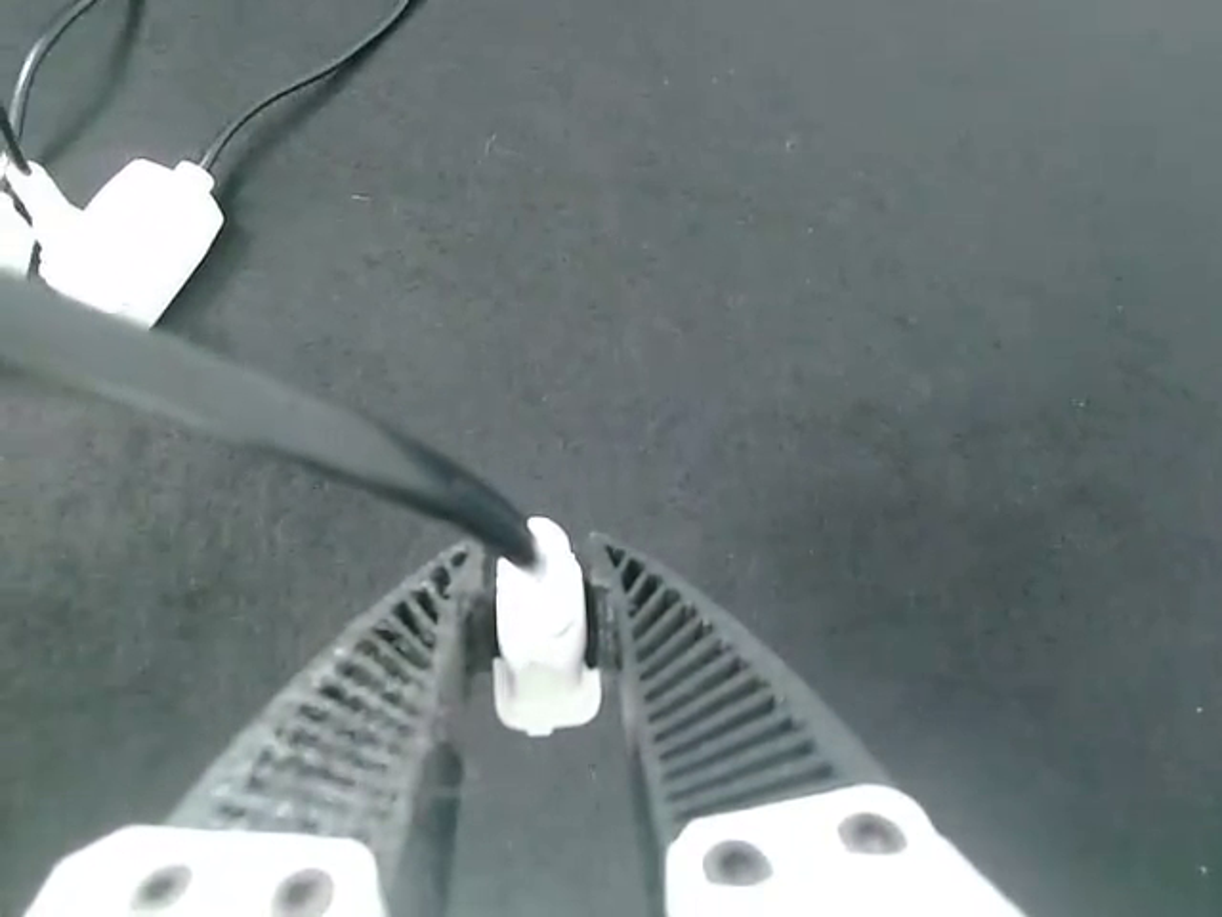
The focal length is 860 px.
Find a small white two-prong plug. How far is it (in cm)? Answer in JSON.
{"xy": [541, 640], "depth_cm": 11.7}
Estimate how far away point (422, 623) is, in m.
0.110
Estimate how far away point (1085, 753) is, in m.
0.220
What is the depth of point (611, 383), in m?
0.257
